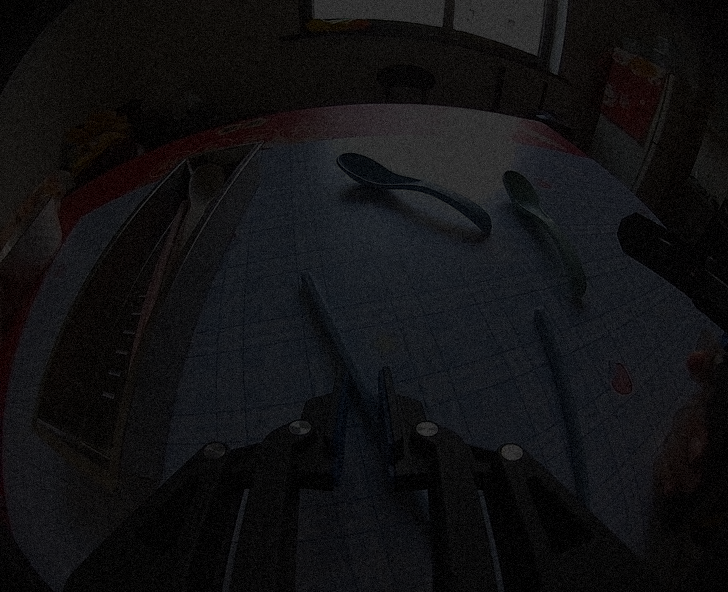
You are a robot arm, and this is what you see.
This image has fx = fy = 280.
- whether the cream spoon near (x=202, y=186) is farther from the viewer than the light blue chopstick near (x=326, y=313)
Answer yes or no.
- Yes.
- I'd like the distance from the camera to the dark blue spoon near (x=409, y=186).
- Roughly 0.213 m from the viewpoint.
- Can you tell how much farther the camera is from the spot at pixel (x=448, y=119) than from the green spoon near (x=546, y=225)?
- It's 0.218 m farther away.
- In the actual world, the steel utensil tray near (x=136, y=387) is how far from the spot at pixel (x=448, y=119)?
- approx 0.546 m
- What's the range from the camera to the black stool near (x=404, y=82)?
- The camera is 0.894 m from the black stool near (x=404, y=82).
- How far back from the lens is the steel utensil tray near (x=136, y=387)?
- 0.086 m from the camera.
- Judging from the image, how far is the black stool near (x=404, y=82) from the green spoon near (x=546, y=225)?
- Just about 1.112 m.
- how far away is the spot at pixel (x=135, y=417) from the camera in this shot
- Maybe 0.082 m.
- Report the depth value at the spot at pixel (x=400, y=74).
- The camera is 0.869 m from the spot at pixel (x=400, y=74).
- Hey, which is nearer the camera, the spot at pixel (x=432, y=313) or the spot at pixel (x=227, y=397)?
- The closer one is the spot at pixel (x=227, y=397).
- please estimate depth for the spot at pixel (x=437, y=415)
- Maybe 0.121 m.
